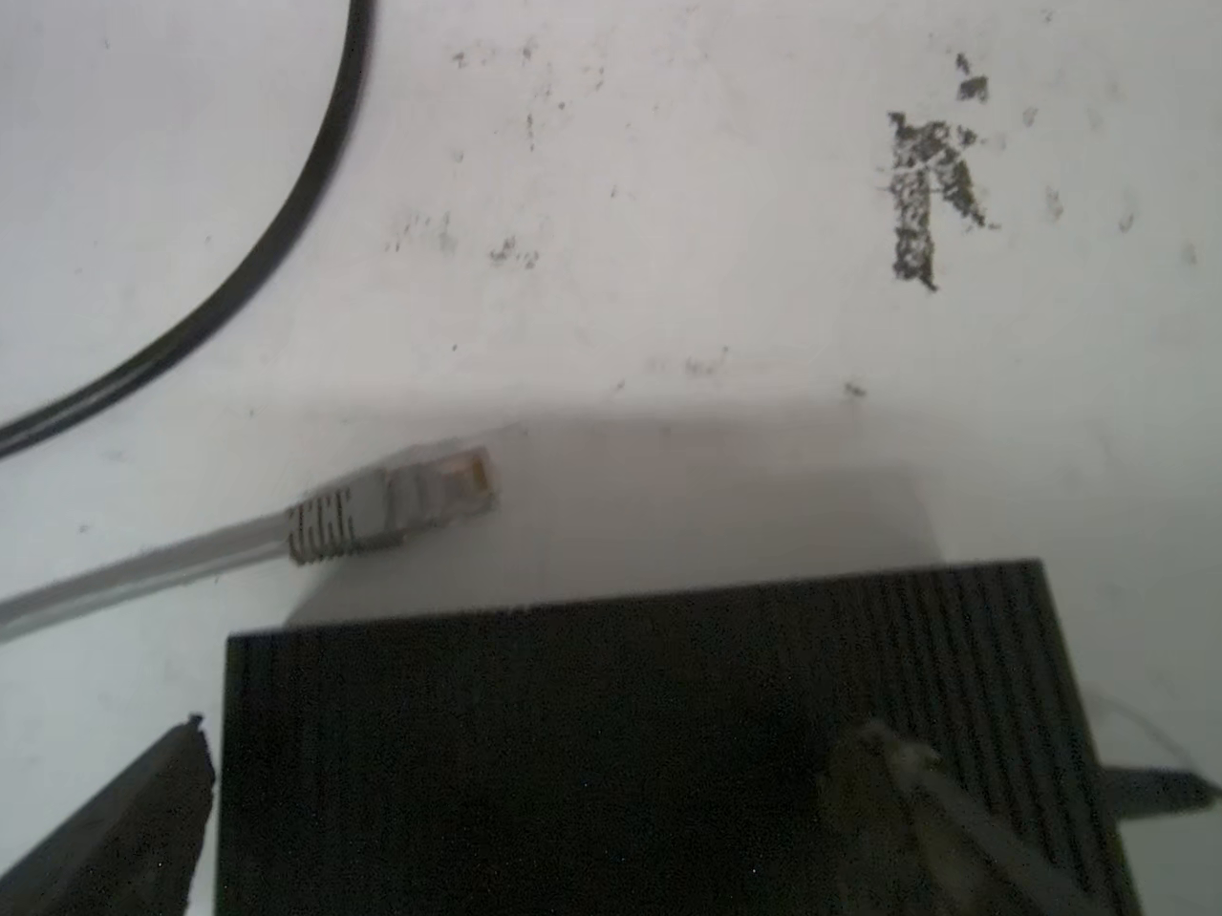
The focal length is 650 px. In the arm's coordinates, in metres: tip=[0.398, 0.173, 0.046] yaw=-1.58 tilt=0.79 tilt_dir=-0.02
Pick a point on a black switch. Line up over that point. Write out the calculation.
Black switch: pixel (658, 649)
Going straight down, the gripper lands at: (522, 747)
Offset right in the image ≈ 0.023 m
Offset up in the image ≈ 0.013 m
Image right, in the arm's axes = (cos(yaw), sin(yaw)) = (cos(-1.58), sin(-1.58)) = (-0.009, -1.000)
Image up, in the arm's axes = (-sin(yaw), cos(yaw)) = (1.000, -0.009)
Move = offset right · image right + offset up · image up = 0.023 · (-0.009, -1.000) + 0.013 · (1.000, -0.009) = (0.013, -0.023) m
New position = tip + move = (0.398, 0.173) + (0.013, -0.023) = (0.411, 0.150) m
Length of the move = √(0.013² + (-0.023)²) = 0.026 m
Lined up to begin with (within 0.02 m)? 0.026 ≥ 0.02, so no
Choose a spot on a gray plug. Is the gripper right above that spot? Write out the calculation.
Gray plug: pixel (410, 503)
Going straight down, the gripper lands at: (522, 747)
Offset right in the image ≈ -0.022 m
Offset up in the image ≈ 0.039 m
Image right, in the arm's axes = (cos(yaw), sin(yaw)) = (cos(-1.58), sin(-1.58)) = (-0.009, -1.000)
Image up, in the arm's axes = (-sin(yaw), cos(yaw)) = (1.000, -0.009)
Move = offset right · image right + offset up · image up = -0.022 · (-0.009, -1.000) + 0.039 · (1.000, -0.009) = (0.039, 0.022) m
New position = tip + move = (0.398, 0.173) + (0.039, 0.022) = (0.437, 0.195) m
Length of the move = √(0.039² + 0.022²) = 0.045 m
Lined up (within 0.02 m)? 0.045 ≥ 0.02, so no
